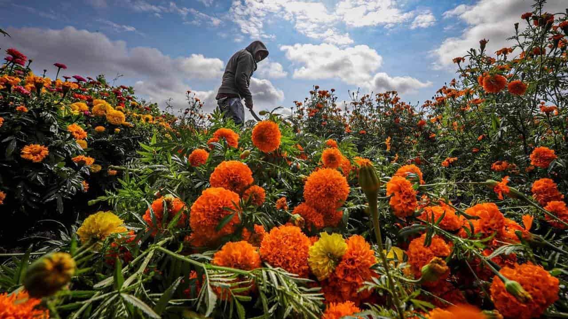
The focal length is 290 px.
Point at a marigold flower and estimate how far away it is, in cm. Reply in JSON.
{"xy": [351, 273], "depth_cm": 37.1}
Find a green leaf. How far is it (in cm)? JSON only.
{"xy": [140, 305], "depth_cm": 27.7}
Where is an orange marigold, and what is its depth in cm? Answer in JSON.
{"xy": [531, 285], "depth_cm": 31.0}
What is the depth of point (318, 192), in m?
0.50
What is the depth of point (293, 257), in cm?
38.5
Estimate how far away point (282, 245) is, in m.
0.39
